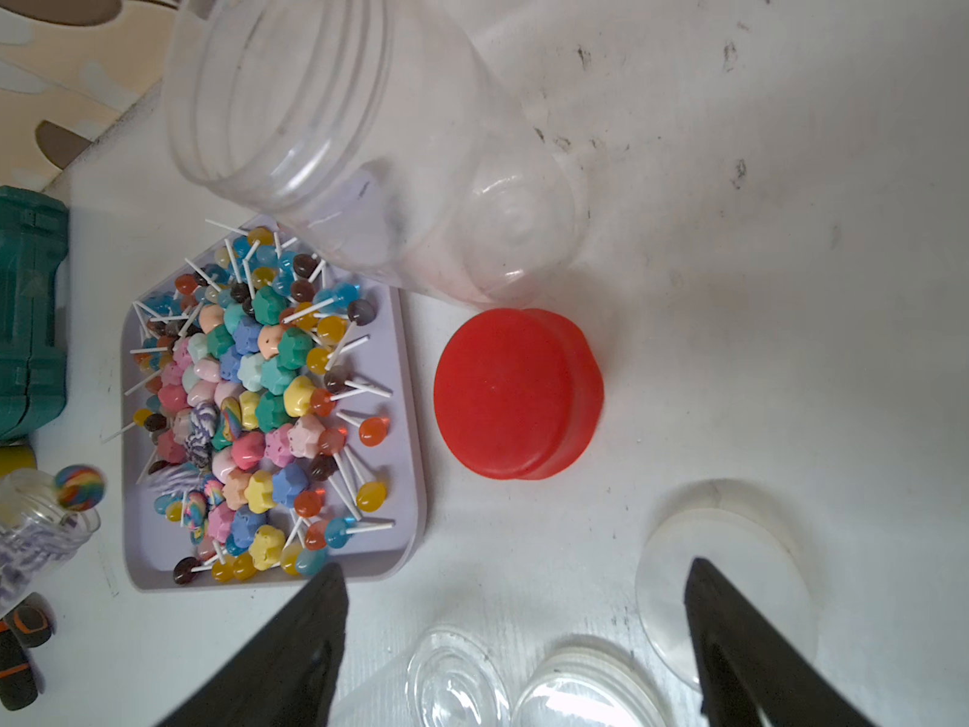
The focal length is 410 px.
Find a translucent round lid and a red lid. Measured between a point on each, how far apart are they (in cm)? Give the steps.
Translucent round lid: pixel (587, 690), depth ≈ 16.6 cm
Red lid: pixel (518, 374), depth ≈ 15.7 cm
Gap across the image ≈ 12.4 cm
Depth gap = 16.6 - 15.7 = 0.9 cm
Distance = √(gap across the image² + depth gap²) = √(12.4² + 0.9²) = 12.4 cm
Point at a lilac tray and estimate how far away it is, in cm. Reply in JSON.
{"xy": [377, 554], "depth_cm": 21.6}
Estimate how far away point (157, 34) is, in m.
0.38
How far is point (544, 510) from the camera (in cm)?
18.1
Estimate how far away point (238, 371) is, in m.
0.26
